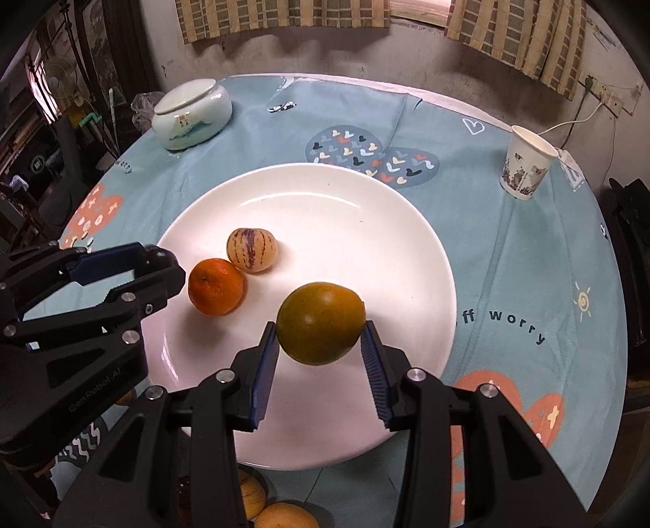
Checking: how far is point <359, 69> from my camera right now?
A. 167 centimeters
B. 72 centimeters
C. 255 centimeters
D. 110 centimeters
B
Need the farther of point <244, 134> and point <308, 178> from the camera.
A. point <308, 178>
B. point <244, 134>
B
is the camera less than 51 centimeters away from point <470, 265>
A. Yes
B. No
A
